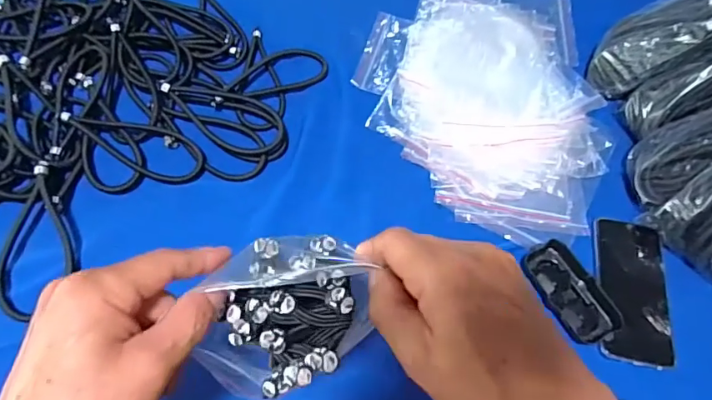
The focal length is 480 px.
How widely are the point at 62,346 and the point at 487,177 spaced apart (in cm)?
47.2

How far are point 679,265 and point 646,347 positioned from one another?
0.615 ft

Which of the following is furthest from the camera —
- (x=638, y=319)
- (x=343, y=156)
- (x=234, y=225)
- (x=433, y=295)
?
(x=638, y=319)

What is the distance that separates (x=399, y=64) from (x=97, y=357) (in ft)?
1.813

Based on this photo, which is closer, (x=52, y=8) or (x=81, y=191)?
(x=81, y=191)

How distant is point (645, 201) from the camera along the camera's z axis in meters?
0.560

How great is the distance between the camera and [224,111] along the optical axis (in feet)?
1.993

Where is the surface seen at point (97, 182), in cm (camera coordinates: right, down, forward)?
(-29.6, -2.0, 54.8)

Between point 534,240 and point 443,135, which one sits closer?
point 534,240

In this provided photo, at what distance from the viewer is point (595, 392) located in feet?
0.731

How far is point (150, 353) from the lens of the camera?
0.224 meters

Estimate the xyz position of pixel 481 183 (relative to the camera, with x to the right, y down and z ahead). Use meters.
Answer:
(0.150, -0.019, 0.573)

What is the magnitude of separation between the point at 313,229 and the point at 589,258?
12.38 inches

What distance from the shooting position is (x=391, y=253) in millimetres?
247

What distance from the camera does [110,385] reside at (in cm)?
21.1

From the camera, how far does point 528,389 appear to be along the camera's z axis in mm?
207

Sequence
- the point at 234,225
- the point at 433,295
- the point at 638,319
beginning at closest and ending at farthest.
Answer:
the point at 433,295, the point at 234,225, the point at 638,319

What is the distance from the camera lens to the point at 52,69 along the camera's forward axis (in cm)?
61.7

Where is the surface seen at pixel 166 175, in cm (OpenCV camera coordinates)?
(-22.3, -2.9, 56.1)

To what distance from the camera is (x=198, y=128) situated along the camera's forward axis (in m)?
0.590

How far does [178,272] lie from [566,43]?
0.684 m

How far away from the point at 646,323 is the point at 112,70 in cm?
80.9
